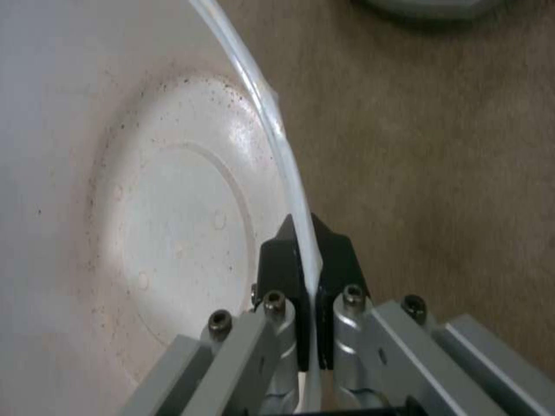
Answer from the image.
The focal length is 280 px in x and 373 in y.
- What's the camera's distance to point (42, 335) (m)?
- 0.199 metres
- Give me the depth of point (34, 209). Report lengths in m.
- 0.197 metres
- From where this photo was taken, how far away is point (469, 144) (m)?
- 0.616 metres
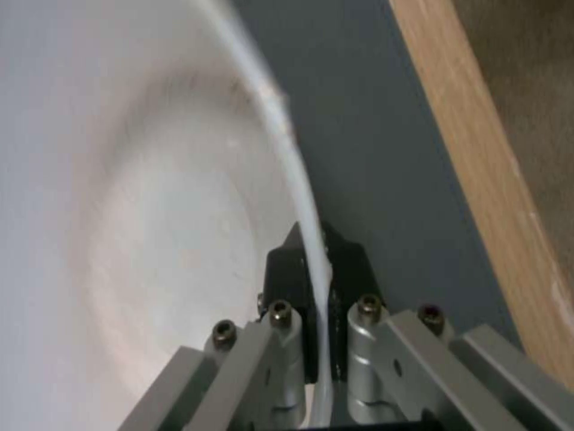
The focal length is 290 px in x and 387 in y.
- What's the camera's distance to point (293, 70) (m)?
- 0.179 metres
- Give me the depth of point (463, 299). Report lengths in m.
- 0.157 metres
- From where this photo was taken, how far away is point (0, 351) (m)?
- 0.174 metres
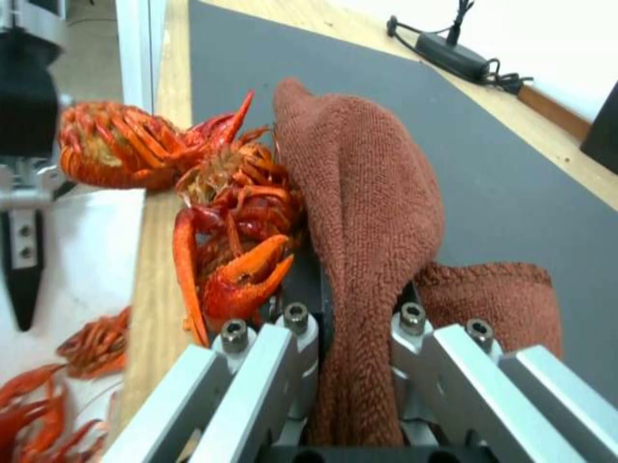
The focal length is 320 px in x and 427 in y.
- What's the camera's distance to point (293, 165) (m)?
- 0.129 metres
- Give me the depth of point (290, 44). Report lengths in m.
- 0.392 metres
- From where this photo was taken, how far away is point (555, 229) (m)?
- 0.249 metres
